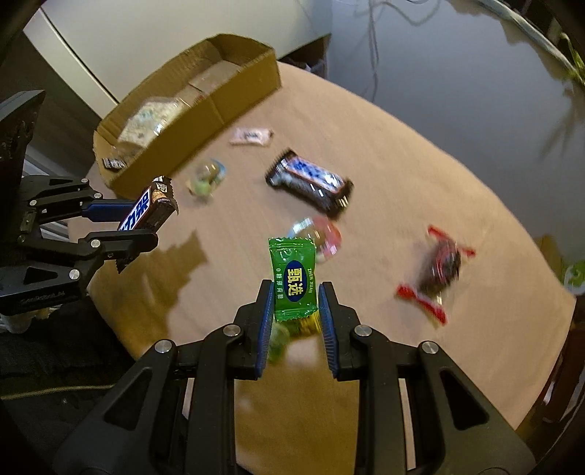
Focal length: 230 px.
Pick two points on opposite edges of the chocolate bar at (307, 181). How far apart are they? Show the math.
True size ≈ 8.2 cm
Edge pixels: (274, 164), (347, 202)
Apparent size = √((347 − 274)² + (202 − 164)²) = 82 px
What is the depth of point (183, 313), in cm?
19.9
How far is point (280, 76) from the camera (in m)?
0.274
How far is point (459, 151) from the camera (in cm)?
52.5
